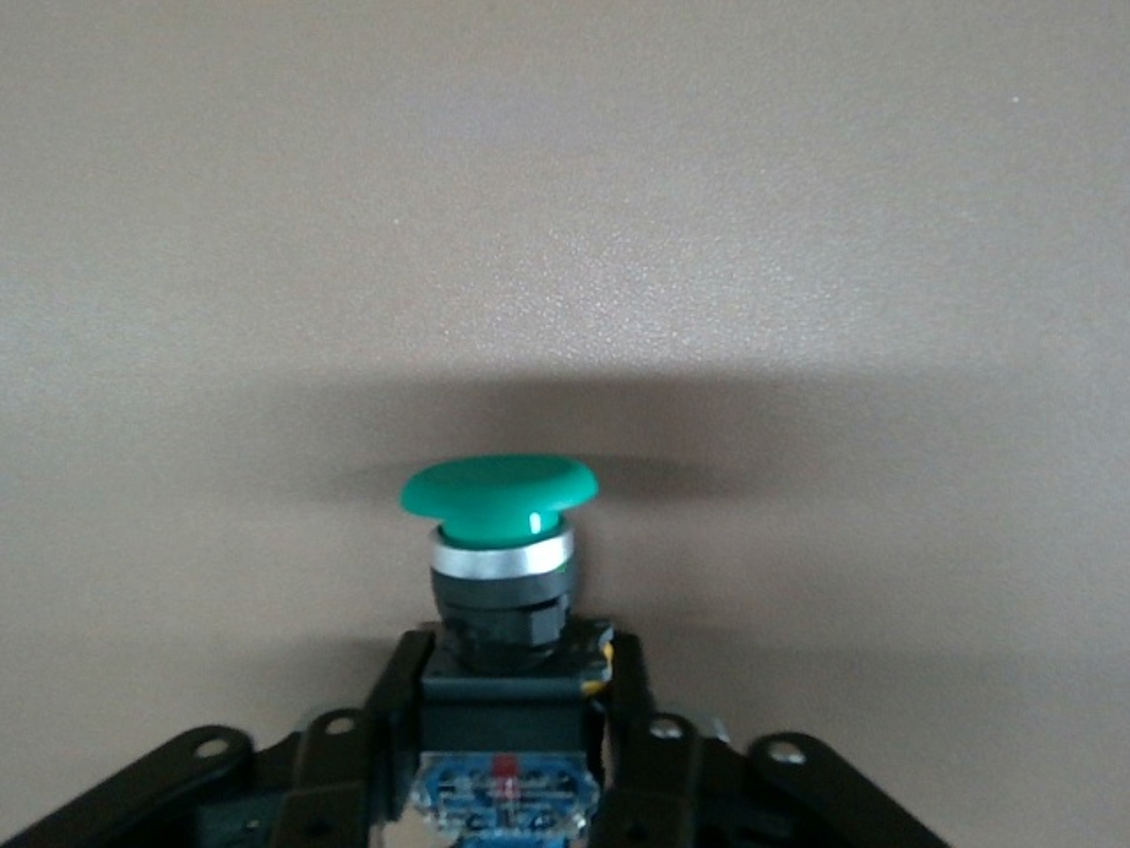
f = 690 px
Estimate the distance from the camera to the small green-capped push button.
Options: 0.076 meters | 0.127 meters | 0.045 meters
0.127 meters
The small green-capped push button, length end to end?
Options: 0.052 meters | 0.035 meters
0.035 meters
